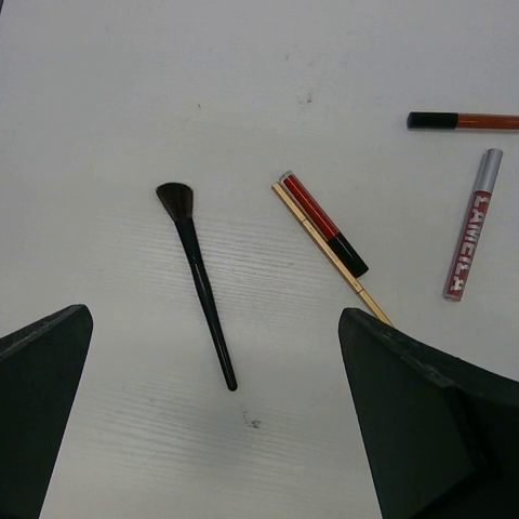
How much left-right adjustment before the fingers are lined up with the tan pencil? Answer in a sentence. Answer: It's 6.0 centimeters right.
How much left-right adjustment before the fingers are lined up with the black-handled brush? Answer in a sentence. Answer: It's 4.0 centimeters left.
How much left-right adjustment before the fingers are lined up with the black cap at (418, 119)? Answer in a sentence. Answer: It's 16.2 centimeters right.
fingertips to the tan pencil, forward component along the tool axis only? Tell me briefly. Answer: 17.1 centimeters.
